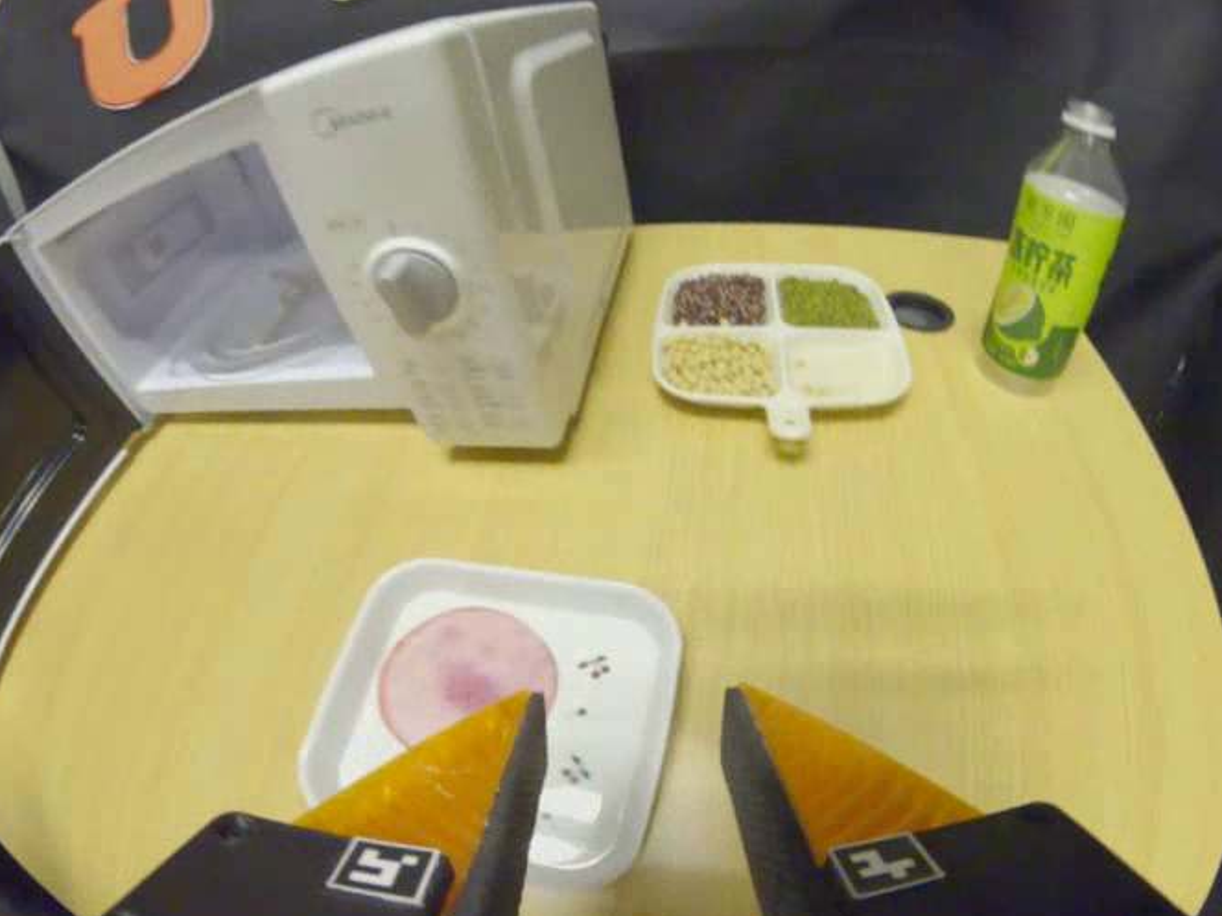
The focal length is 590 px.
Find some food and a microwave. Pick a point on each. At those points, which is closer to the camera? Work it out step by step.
Food: at (714, 365), depth ≈ 34.6 cm
Microwave: at (336, 249), depth ≈ 21.6 cm
Depths: 21.6 < 34.6
Closer: microwave
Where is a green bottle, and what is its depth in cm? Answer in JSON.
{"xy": [1023, 310], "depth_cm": 27.2}
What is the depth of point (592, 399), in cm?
36.0
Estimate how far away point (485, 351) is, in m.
0.262
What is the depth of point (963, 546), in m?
0.251
